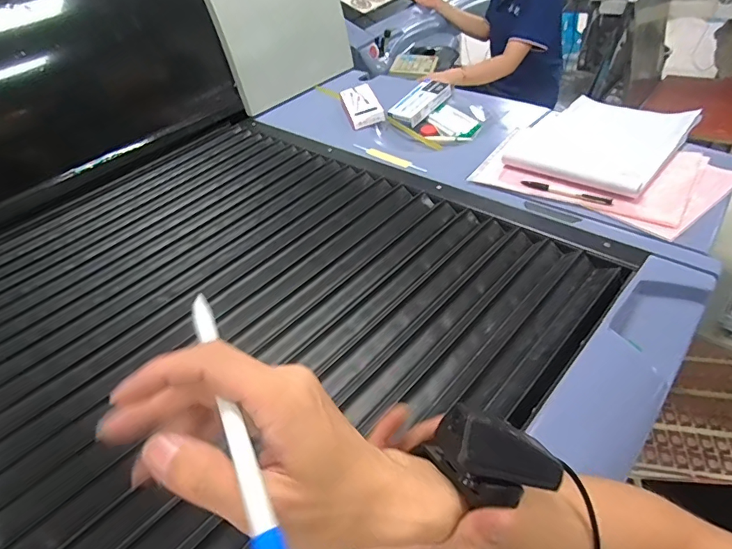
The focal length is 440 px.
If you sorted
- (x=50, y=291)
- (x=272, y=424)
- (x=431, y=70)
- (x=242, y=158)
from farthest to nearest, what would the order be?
(x=431, y=70)
(x=242, y=158)
(x=50, y=291)
(x=272, y=424)

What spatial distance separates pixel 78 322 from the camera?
66.7cm

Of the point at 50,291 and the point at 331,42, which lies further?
the point at 331,42

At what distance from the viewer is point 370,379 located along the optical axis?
1.708ft

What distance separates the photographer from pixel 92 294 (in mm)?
711

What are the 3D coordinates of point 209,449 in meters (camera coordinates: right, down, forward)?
(-0.069, 0.077, 0.195)

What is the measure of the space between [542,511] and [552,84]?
176.8 cm

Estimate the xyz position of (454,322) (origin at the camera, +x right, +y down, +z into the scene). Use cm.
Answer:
(11.2, 6.1, 56.1)

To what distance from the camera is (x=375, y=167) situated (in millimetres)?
842

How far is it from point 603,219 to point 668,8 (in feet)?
6.932

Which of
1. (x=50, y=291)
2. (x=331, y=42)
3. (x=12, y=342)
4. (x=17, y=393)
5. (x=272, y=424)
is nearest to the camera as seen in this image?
(x=272, y=424)

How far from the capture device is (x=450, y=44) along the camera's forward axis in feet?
5.733

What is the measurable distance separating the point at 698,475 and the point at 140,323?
0.951 meters

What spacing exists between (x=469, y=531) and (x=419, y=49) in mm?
1850

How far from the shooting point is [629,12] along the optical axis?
190.1cm

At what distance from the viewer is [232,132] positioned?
3.500 ft

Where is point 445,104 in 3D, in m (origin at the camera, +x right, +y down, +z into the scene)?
(0.178, -0.382, 0.996)

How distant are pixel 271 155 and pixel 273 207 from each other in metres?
0.210

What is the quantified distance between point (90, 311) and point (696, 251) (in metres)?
0.860

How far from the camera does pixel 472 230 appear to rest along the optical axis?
677 millimetres

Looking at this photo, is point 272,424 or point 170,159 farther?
point 170,159

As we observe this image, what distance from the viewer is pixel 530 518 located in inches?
10.75

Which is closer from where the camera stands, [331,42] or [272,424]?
[272,424]
